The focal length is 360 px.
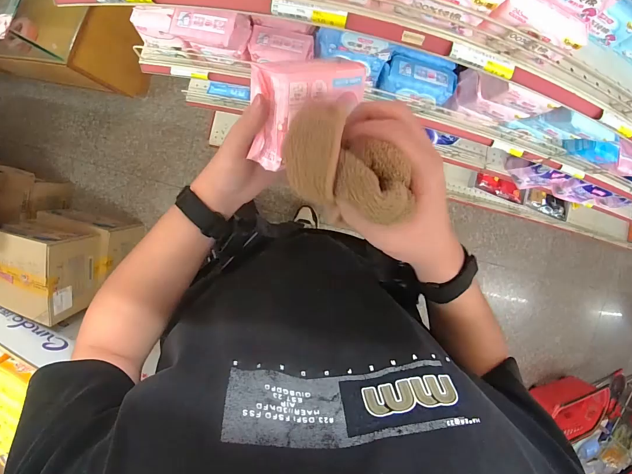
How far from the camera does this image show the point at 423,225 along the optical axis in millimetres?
273

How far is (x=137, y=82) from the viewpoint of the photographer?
1.34m

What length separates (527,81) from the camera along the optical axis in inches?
13.42

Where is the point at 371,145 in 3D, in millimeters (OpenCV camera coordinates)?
(38, -60, 234)

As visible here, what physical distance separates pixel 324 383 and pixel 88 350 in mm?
258

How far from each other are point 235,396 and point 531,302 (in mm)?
1893

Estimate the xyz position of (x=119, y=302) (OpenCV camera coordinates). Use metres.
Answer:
(-0.196, 0.071, 0.324)

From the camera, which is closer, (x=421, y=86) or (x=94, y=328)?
(x=94, y=328)

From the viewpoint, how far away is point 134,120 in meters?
1.44

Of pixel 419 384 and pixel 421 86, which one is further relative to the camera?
pixel 421 86

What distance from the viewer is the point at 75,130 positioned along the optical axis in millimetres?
1389

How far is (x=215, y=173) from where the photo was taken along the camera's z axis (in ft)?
1.07

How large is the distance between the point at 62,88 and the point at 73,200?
1.926 feet

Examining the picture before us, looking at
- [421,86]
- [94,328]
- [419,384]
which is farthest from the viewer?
[421,86]

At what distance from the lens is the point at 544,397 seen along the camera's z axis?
1.50 meters

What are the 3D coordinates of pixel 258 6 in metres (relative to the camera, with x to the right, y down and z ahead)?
(-0.057, -0.238, 0.317)

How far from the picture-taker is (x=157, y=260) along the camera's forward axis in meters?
0.33

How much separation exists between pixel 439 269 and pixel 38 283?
42.24 inches

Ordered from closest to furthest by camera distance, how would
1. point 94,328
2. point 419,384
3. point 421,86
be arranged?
point 419,384, point 94,328, point 421,86

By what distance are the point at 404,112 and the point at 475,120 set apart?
0.42 meters

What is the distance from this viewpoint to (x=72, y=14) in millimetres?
846

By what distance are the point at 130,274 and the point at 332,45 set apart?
439 millimetres
